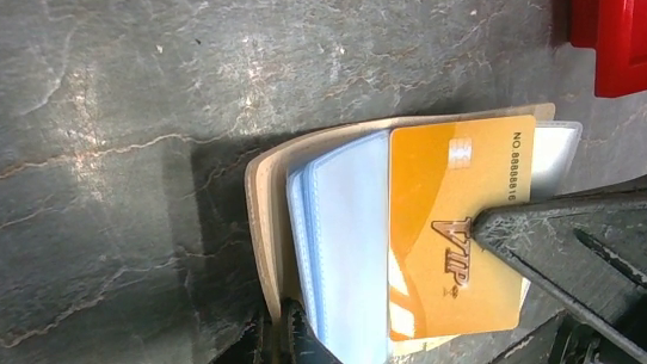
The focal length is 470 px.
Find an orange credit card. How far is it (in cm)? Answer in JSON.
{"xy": [455, 168], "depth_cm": 16.5}
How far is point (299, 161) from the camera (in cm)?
12.8
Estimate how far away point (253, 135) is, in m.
0.13
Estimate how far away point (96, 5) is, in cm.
9.3
